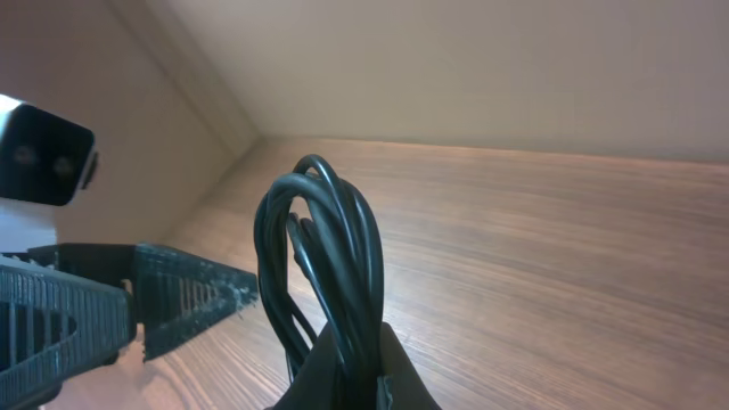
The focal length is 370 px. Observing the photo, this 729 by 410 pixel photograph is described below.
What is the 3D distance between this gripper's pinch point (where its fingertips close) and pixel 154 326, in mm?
165

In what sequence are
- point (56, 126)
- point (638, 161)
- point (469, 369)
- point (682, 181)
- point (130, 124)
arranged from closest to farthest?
point (56, 126)
point (469, 369)
point (682, 181)
point (638, 161)
point (130, 124)

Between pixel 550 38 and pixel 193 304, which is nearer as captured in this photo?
pixel 193 304

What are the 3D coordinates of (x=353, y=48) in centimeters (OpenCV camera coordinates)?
(-1.3, -28.7, 67.9)

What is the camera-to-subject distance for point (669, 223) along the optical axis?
455mm

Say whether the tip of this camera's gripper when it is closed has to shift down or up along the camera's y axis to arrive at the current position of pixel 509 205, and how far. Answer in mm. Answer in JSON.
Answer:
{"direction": "up", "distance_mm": 33}

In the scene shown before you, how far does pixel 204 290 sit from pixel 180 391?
508 millimetres

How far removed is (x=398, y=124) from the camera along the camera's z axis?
773 millimetres

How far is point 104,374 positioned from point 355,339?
2.774 feet

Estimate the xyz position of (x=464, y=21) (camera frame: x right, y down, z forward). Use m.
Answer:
(0.151, -0.268, 0.536)

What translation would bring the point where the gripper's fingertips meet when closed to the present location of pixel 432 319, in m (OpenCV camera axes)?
(0.097, 0.121, 0.404)

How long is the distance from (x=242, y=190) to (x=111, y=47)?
0.418 metres

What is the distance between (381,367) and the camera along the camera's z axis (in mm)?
76

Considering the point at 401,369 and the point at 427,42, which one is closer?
the point at 401,369

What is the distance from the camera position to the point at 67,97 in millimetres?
760

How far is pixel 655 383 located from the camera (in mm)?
359

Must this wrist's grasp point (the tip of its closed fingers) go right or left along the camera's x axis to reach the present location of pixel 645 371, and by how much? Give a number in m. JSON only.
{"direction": "right", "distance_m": 0.287}

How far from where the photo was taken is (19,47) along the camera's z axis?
701mm

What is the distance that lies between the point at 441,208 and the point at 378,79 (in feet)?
0.917

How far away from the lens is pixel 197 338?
65.7 centimetres

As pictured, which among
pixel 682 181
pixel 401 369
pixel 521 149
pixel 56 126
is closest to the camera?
pixel 401 369

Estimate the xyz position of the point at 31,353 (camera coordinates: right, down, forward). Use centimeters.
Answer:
(-9.7, 4.4, 10.8)

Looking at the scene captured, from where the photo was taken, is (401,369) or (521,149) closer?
(401,369)

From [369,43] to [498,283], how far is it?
0.455 metres

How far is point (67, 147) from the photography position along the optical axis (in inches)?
7.16

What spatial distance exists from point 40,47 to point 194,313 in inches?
32.79

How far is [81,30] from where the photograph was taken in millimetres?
760
